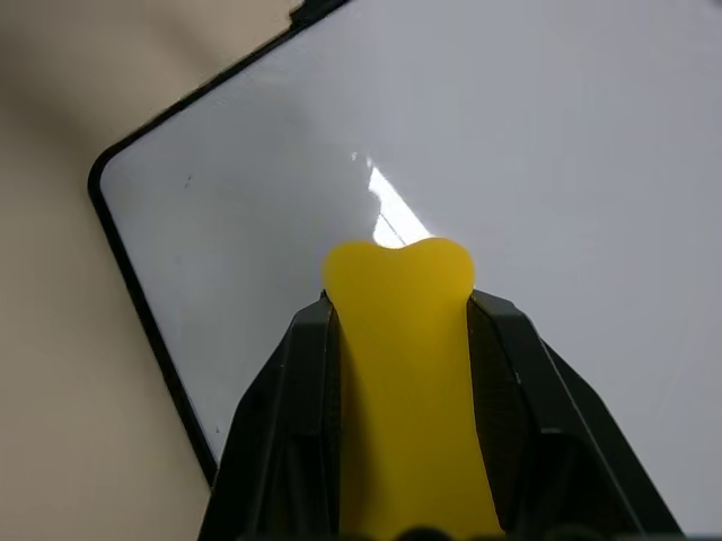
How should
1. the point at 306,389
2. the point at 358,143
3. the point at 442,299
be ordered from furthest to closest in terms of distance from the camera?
the point at 358,143 > the point at 442,299 > the point at 306,389

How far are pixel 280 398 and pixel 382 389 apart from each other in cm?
2.7

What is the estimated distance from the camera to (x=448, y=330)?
91mm

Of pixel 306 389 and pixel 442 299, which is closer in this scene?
pixel 306 389

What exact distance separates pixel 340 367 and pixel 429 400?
0.02 m

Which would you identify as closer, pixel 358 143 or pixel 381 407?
pixel 381 407

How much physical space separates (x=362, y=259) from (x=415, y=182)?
0.164 feet

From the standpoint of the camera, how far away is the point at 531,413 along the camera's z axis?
6.2 cm

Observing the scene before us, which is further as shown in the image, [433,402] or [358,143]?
[358,143]

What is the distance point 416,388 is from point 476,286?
4.6cm

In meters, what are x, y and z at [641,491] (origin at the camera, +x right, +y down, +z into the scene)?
(0.036, 0.028, 0.056)

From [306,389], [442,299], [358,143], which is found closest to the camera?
[306,389]

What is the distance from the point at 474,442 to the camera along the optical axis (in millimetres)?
83

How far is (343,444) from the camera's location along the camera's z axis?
0.09 m

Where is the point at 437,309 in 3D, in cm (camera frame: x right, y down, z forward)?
(1.7, 0.8, 9.2)

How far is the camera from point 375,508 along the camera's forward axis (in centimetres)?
8.1

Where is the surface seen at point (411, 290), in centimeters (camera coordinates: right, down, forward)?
(1.2, 0.4, 9.3)

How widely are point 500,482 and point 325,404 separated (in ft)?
0.10

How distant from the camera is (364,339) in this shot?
0.09m

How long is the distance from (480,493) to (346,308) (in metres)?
0.04

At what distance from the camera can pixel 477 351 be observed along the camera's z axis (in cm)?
8.4

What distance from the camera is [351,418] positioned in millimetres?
86

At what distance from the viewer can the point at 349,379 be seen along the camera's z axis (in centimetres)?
8.8
